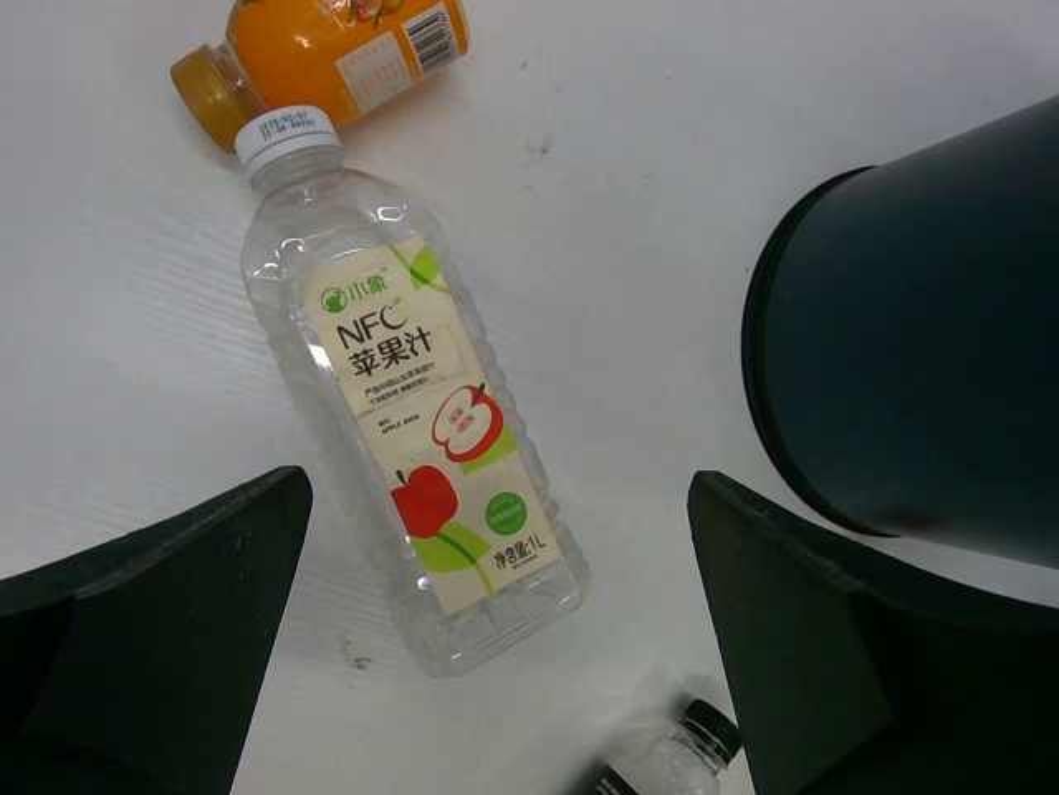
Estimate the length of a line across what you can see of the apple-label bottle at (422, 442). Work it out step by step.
Actual span: about 22.3 cm
Edge pixels: (280, 112), (510, 645)
Span in pixels = sqrt((510 - 280)^2 + (645 - 112)^2) = 581 px
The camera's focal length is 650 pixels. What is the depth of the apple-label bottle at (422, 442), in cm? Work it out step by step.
Distance = focal length * actual span / span in pixels = 650 * 22.3 / 581 = 24.9 cm
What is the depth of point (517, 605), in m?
0.251
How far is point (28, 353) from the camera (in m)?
0.269
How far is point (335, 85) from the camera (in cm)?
25.7
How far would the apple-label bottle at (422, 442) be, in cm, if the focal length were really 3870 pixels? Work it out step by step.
Distance = focal length * actual span / span in pixels = 3870 * 22.3 / 581 = 148.5 cm
